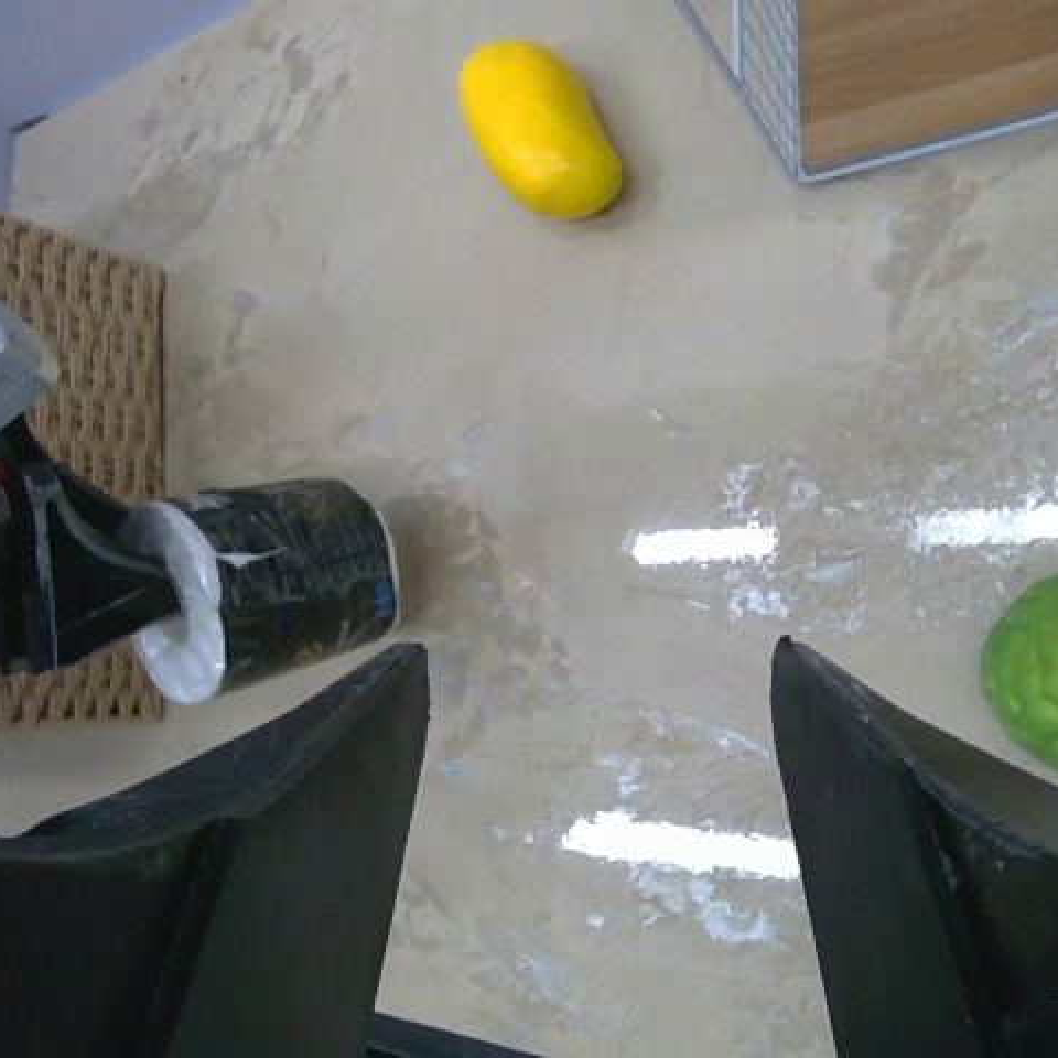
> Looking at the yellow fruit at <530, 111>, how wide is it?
roughly 6.0 cm
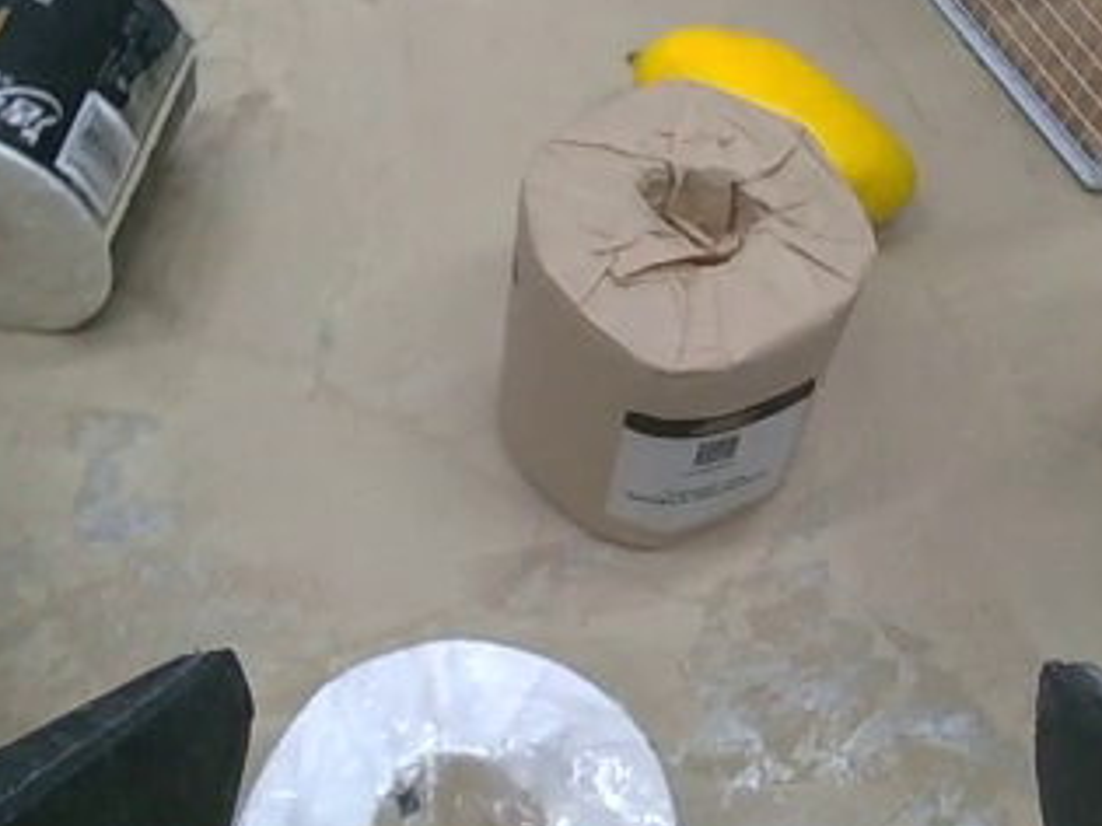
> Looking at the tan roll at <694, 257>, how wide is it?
roughly 9.7 cm
